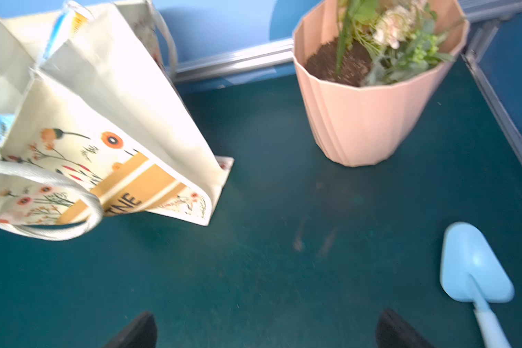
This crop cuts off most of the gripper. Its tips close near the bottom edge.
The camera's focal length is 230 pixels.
Depth aside, aligning with the ribbed peach flowerpot located at (369, 117) needs a move of one hundred thirty-four millimetres to the right and thirty-nine millimetres up.
The remaining forward travel before the fingers are even with the ribbed peach flowerpot located at (369, 117) is two hundred thirty-nine millimetres.
Horizontally, the pale blue trowel located at (472, 272) is offset from the gripper to the right.
The bag located at (117, 100) is positioned to the gripper's left.
The pale blue trowel located at (472, 272) lies ahead of the gripper tips, along the gripper axis, by one hundred sixty-six millimetres.
In the gripper frame, the vertical correction needed to align with the bag located at (117, 100) is fifty-seven millimetres up.
